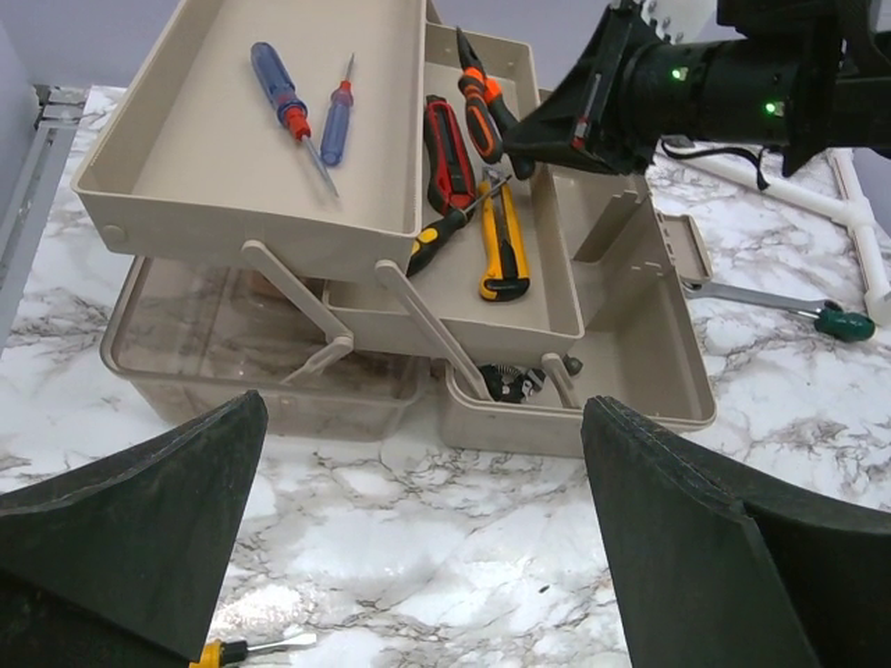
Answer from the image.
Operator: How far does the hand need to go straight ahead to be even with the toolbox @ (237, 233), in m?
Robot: The toolbox @ (237, 233) is 0.14 meters ahead.
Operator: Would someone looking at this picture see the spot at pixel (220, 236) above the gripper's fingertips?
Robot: Yes.
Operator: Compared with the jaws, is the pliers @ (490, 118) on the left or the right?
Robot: Right!
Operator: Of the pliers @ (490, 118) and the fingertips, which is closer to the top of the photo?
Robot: The pliers @ (490, 118) is nearer the top of the photo than the fingertips.
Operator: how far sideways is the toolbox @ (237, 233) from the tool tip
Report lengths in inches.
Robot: Maybe 4 inches left.
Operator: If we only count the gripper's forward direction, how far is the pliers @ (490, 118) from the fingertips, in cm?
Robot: Close to 32 centimeters.
